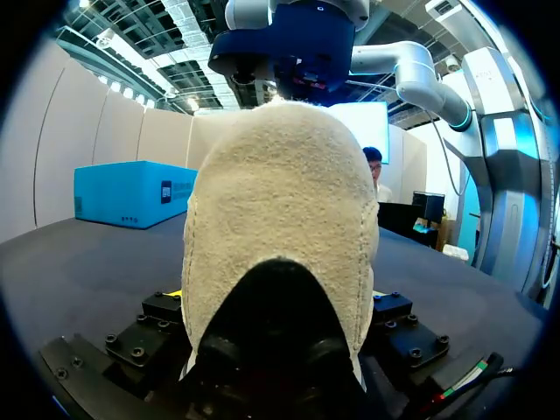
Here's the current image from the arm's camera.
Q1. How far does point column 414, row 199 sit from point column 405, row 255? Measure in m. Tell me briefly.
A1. About 2.48 m.

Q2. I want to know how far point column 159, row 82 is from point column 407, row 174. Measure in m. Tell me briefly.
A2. approx 6.55 m

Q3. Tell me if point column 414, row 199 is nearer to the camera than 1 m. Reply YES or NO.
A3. NO

